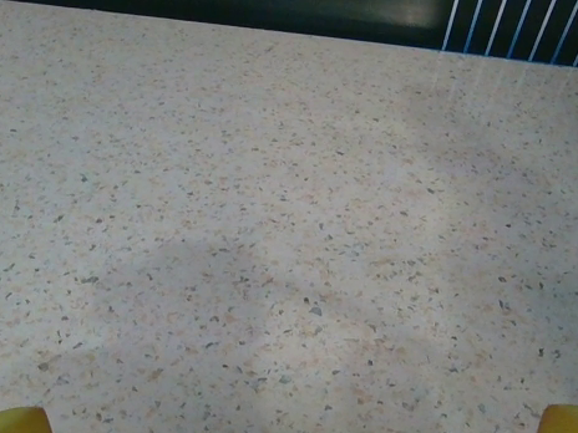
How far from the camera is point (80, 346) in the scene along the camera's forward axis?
18.9 centimetres

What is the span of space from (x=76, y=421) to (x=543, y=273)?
21.2cm

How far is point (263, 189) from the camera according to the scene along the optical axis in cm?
26.6

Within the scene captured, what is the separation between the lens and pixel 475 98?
0.350 meters

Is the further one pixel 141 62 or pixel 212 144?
pixel 141 62

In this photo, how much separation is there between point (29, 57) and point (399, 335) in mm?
334

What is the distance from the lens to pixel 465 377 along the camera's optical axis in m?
0.188

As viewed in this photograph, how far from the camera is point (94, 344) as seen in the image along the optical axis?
19.1 centimetres

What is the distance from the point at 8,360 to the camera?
183 millimetres

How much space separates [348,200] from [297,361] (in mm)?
102

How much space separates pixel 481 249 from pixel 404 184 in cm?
5.7

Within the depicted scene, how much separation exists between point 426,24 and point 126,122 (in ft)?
0.875

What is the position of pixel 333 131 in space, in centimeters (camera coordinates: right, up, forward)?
(2.8, 5.3, 31.1)

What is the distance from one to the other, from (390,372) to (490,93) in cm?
24.8

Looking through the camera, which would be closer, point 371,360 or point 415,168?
point 371,360

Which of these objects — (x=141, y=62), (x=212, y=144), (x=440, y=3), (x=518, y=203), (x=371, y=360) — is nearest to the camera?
(x=371, y=360)

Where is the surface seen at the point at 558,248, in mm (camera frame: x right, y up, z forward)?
(135, -16, 244)

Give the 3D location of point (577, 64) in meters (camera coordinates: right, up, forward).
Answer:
(0.244, 0.129, 0.421)

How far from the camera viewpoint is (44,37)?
1.282ft

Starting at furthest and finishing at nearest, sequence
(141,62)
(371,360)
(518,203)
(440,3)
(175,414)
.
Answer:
1. (440,3)
2. (141,62)
3. (518,203)
4. (371,360)
5. (175,414)

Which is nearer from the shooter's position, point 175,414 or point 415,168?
point 175,414

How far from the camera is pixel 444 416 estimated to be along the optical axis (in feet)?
0.576

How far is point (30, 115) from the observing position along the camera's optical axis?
12.20 inches
